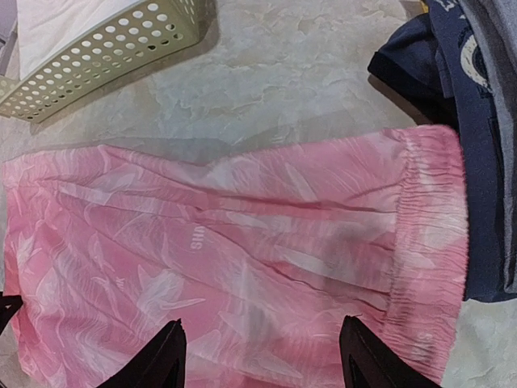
Q1. the lattice basket located at column 151, row 30 relative to the jaws, all three axes please
Answer in meters. Roughly is fine. Reply in plain English.
A1. Approximately 0.10 m to the left, 0.13 m up and 0.18 m forward.

Q2. The gripper tips — how far from the pink garment located at column 259, row 246 in meters? Roughly is fine. Answer in a sentence.
A2. I'd put it at 0.10 m.

